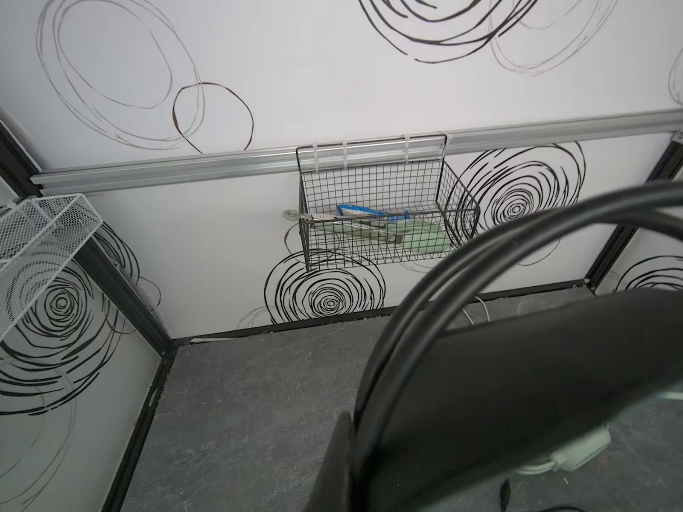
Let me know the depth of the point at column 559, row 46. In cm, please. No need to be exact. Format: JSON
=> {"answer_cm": 44}
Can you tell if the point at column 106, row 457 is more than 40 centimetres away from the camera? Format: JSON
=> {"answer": true}
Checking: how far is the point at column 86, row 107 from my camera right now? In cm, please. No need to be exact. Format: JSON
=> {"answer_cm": 46}
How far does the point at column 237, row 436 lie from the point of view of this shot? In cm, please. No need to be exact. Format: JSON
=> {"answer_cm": 57}
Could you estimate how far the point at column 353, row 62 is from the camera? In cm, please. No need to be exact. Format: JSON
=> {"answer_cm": 44}
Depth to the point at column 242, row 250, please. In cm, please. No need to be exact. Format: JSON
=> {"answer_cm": 66}
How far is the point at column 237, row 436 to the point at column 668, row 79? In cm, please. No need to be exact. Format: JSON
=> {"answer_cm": 103}
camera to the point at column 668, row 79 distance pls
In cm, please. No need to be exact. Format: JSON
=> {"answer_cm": 48}
